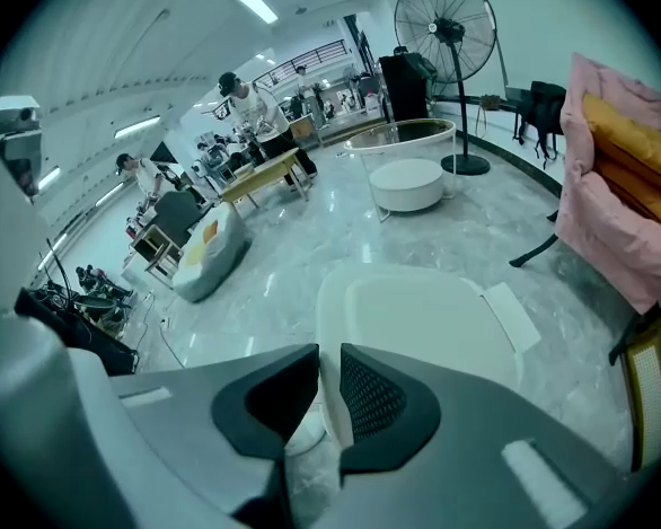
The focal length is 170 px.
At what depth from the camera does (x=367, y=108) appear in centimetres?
290.5

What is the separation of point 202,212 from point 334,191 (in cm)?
139.7

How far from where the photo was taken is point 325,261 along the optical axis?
3.139ft

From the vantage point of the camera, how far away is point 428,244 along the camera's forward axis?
2.495ft

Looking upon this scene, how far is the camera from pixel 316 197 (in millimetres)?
1583

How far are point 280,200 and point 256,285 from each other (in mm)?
1285

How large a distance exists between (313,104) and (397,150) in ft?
14.307

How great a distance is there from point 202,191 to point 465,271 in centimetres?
594.9

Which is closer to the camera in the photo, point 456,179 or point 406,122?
point 406,122

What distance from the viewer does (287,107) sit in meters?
3.556

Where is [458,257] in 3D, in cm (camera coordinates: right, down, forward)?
(57.2, -2.8, 64.7)

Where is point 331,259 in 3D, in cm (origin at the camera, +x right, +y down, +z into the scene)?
(0.3, -2.6, 94.9)

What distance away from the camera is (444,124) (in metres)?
0.618

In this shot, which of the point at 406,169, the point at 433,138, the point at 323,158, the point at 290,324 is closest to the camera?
the point at 433,138

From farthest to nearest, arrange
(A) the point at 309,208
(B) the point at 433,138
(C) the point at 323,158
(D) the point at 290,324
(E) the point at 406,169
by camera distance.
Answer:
1. (C) the point at 323,158
2. (A) the point at 309,208
3. (E) the point at 406,169
4. (D) the point at 290,324
5. (B) the point at 433,138

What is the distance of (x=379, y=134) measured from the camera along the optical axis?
80.8 cm

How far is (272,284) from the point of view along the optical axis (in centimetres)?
100.0

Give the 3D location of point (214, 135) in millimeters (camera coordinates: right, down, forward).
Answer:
(-4174, -4573, 4459)

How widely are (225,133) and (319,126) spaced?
14.155 feet

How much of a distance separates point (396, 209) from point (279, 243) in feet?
2.888

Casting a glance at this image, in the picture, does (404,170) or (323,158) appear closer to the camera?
(404,170)

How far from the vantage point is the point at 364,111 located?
3.098 meters

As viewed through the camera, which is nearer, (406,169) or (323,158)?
(406,169)
